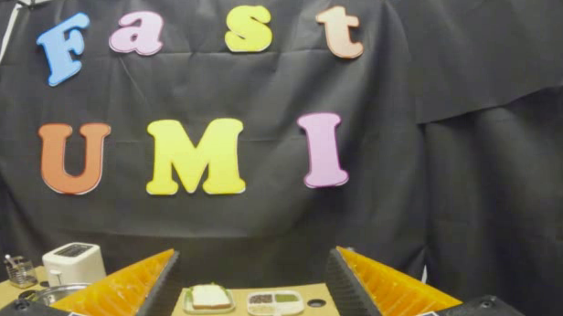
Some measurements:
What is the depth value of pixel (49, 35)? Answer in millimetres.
About 856 millimetres
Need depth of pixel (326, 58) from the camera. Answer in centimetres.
About 112.1 centimetres
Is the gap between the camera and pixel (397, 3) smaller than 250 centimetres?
Yes
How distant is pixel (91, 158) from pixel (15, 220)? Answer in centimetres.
About 46.2 centimetres
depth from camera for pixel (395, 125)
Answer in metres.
About 1.109 metres
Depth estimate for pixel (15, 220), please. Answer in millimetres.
About 764 millimetres
